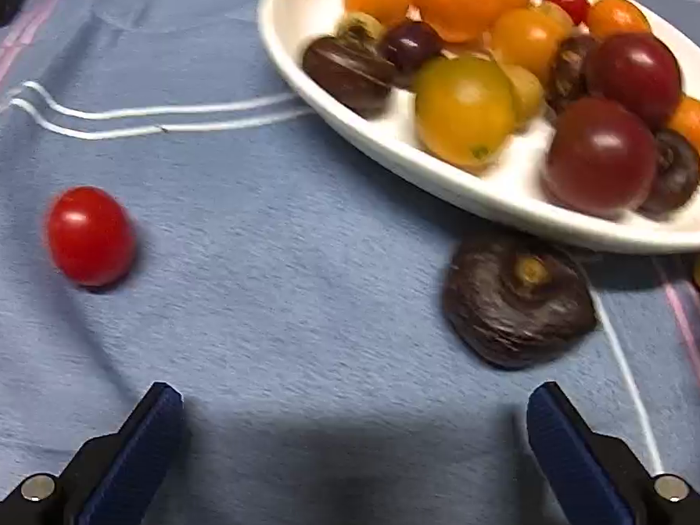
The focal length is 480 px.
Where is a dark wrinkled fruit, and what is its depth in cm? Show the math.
Pixel: (517, 300)
Opposite edges: (493, 232), (537, 363)
Span in pixels = √((537 - 493)² + (363 - 232)²) = 138 px
Physical span ≈ 3.9 cm
Depth = focal length · physical span / span in pixels = 480 · 3.9 / 138 = 13.6 cm
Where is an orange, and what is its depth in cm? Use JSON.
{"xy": [461, 0], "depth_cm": 19.3}
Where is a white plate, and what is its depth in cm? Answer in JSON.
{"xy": [300, 7], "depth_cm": 20.2}
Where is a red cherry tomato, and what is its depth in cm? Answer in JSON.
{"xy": [91, 237], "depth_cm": 12.3}
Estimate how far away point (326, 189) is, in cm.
16.6
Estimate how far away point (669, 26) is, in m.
0.229
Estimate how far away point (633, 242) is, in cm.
11.9
